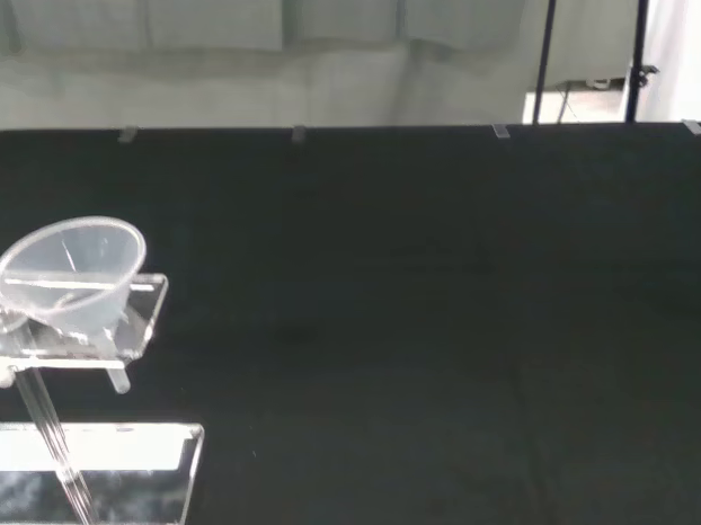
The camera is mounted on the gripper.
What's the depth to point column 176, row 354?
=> Around 66.0 cm
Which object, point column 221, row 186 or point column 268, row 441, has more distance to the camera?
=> Point column 221, row 186
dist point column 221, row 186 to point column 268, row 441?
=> Around 41.6 cm
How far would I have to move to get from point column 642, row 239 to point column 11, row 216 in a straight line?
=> Around 75.0 cm
